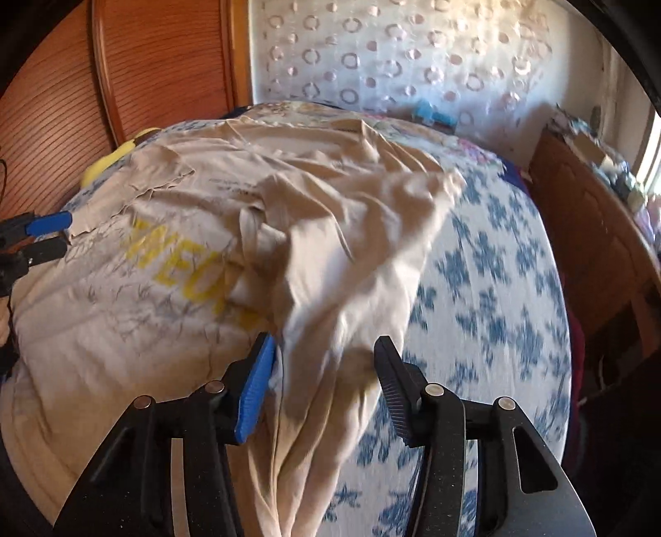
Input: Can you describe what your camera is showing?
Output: A rumpled beige garment with yellow lettering is spread over a surface covered in blue-and-white floral fabric, with black gripper jaws in the foreground, wooden panels to the left and a circle-patterned curtain behind.
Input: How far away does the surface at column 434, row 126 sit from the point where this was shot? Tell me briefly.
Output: Close to 1432 millimeters.
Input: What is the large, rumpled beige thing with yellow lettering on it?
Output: It is a piece of clothing that looks like a shirt.
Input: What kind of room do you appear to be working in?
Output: A bedroom
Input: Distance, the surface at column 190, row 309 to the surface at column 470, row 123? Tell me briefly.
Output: roughly 2100 millimeters
